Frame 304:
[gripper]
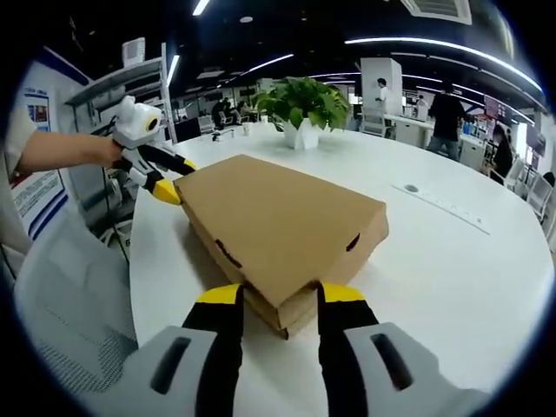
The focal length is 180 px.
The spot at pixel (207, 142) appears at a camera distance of 44 in.
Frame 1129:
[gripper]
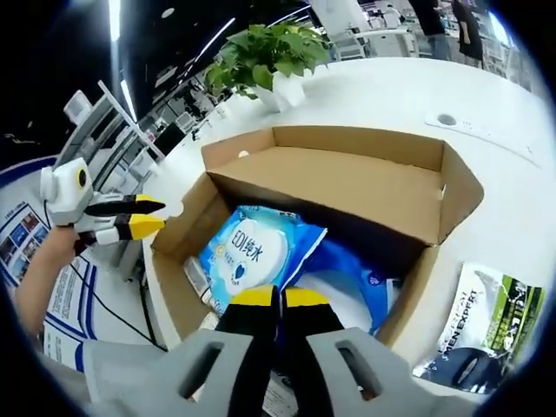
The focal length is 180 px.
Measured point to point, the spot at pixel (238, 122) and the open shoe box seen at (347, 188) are 27 in apart.
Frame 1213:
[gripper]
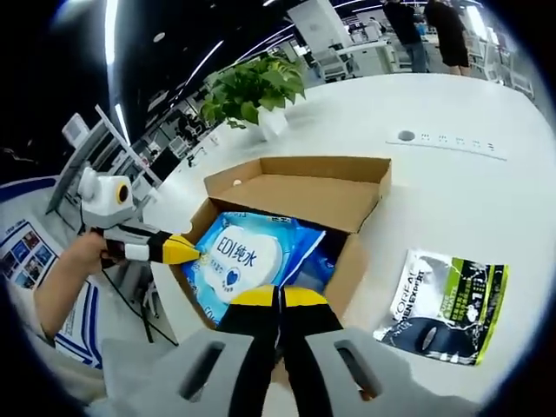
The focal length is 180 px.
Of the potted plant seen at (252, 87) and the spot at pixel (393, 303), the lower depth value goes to the spot at pixel (393, 303).
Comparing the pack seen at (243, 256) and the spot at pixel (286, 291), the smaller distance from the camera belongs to the spot at pixel (286, 291).
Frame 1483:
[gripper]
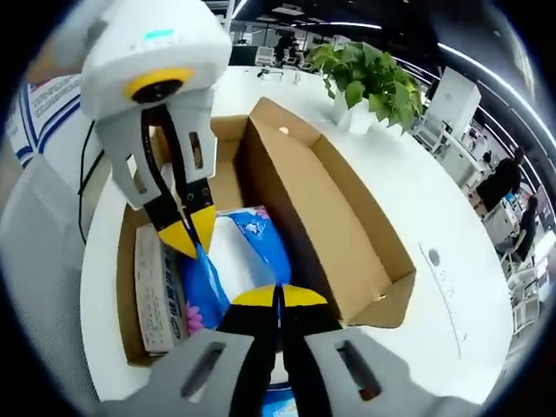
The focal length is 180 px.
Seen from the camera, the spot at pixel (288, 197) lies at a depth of 7 in.
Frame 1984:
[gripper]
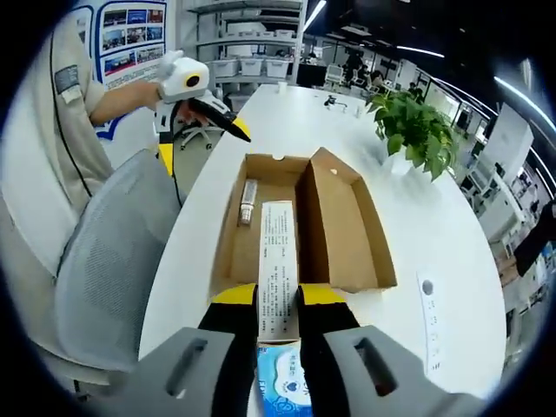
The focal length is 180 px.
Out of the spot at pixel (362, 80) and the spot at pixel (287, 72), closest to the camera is the spot at pixel (287, 72).
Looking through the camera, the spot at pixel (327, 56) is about 169 in away.
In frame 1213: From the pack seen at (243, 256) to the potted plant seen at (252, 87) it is 20 in.
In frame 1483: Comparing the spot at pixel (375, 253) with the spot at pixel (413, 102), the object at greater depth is the spot at pixel (413, 102).
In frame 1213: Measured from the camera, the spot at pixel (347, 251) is 6 in away.
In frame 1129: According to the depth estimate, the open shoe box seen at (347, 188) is 6 in from the camera.
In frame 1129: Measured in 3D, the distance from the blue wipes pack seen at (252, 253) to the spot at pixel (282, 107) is 20 in.
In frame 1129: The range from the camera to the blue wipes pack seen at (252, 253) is 6 in.
